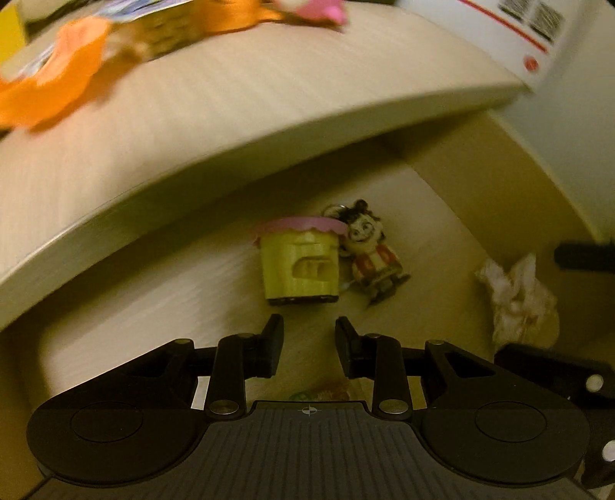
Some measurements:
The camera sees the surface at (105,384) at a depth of 2.3in.
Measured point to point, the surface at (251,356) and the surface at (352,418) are 1.9in apart.
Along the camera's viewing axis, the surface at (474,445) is 1.7in out.
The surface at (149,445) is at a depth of 1.7in.
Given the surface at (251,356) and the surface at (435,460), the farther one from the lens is the surface at (251,356).
